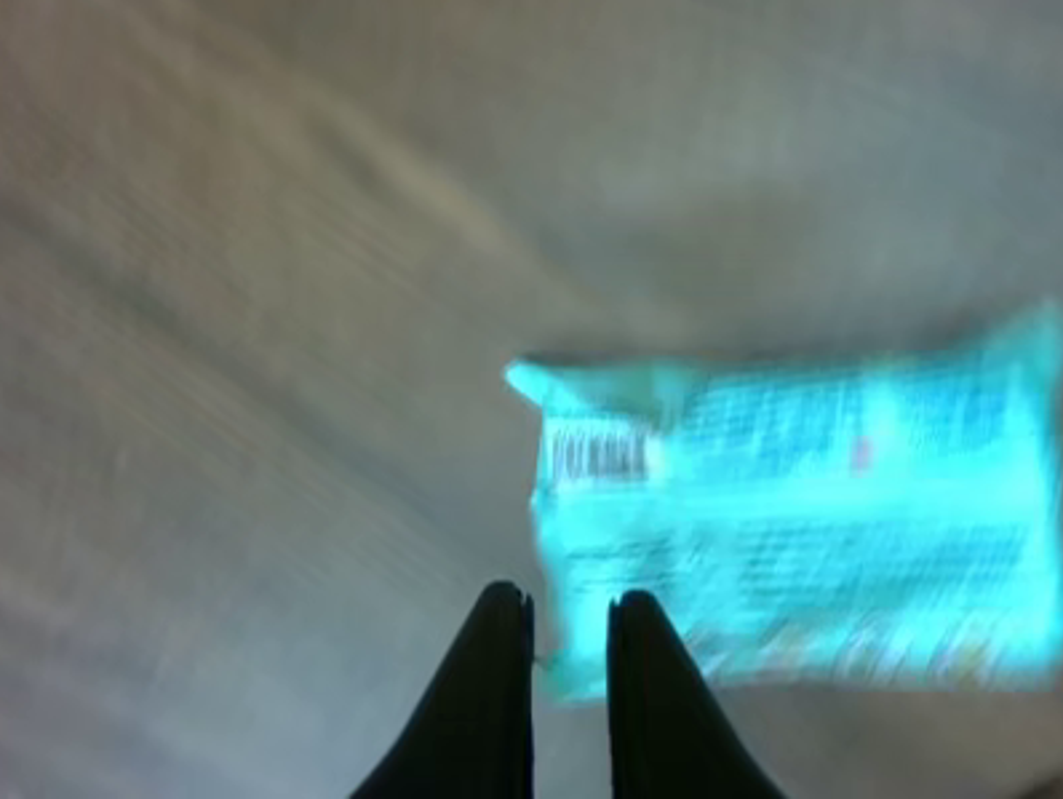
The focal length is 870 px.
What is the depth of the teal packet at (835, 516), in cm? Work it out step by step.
Physical size ~ 12.7 cm
Edge pixels: (537, 548), (1061, 493)
Apparent size = sqrt((1061 - 537)**2 + (548 - 493)**2) = 527 px
Distance = focal length * physical size / apparent size = 870 * 12.7 / 527 = 21.0 cm
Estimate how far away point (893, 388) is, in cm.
20.6
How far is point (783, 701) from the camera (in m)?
0.216
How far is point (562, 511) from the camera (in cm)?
21.9
